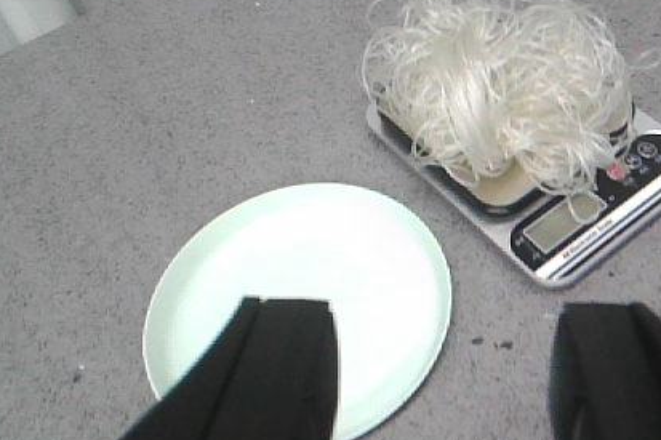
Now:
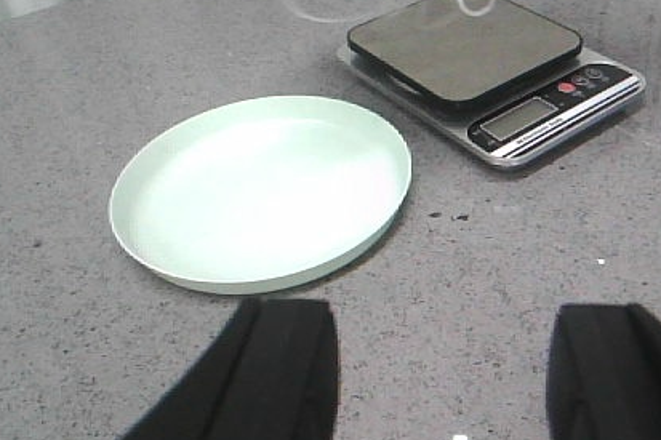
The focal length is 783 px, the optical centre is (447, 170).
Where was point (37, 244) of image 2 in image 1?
[76, 377]
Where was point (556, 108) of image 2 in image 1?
[605, 204]
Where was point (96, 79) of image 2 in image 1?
[115, 138]
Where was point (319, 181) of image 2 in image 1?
[355, 296]
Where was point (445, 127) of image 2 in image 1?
[485, 228]
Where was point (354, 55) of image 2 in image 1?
[383, 123]
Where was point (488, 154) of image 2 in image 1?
[533, 272]
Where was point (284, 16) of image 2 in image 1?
[306, 42]
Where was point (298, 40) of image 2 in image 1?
[323, 80]
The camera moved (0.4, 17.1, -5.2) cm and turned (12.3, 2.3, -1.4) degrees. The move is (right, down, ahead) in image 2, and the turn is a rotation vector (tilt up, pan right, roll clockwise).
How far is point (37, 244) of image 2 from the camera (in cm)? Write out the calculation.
Match in image 1: (76, 377)
Lens distortion: small
With the camera's turn undone = (76, 377) rotated by (-12.3, -2.3, 1.4) degrees = (-5, 567)
Disparity in y = 567 - 244 = 323 px
Pixels from centre = 567 - 170 = 397 px
Depth = (focal length * move down - pixels from centre * move ahead) / disparity = (783 * 17.1 - 397 * (-5.2)) / 323 = (13389.3 - (-2064.4)) / 323 = 15453.7 / 323 = 47.8 cm
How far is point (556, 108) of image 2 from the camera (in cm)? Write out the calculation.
Match in image 1: (605, 204)
Lens distortion: small
With the camera's turn undone = (605, 204) rotated by (-12.3, -2.3, 1.4) degrees = (574, 379)
Disparity in y = 379 - 108 = 271 px
Pixels from centre = 379 - 170 = 209 px
Depth = (focal length * move down - pixels from centre * move ahead) / disparity = (783 * 17.1 - 209 * (-5.2)) / 271 = (13389.3 - (-1086.8)) / 271 = 14476.1 / 271 = 53.4 cm
